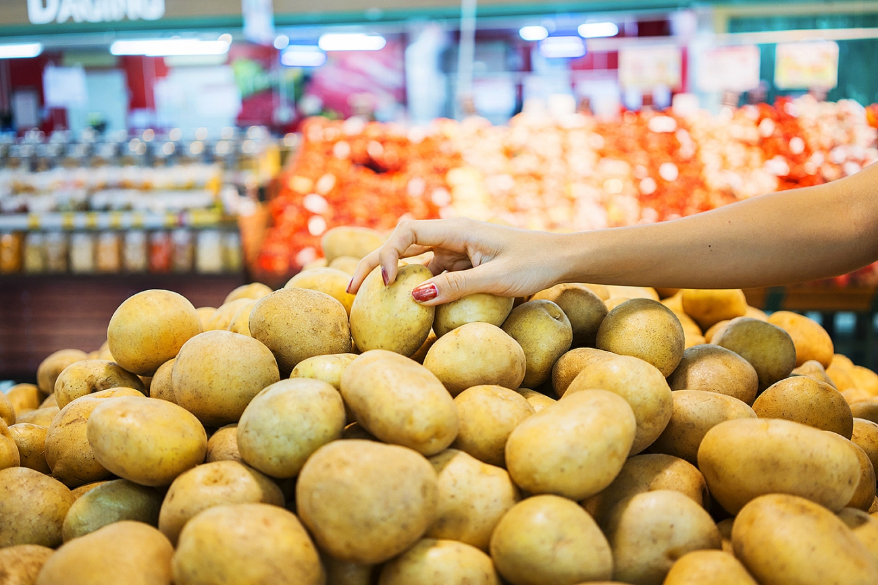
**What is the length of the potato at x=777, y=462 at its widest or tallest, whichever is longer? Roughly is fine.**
around 110 mm

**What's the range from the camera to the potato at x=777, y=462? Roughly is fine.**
around 582 mm

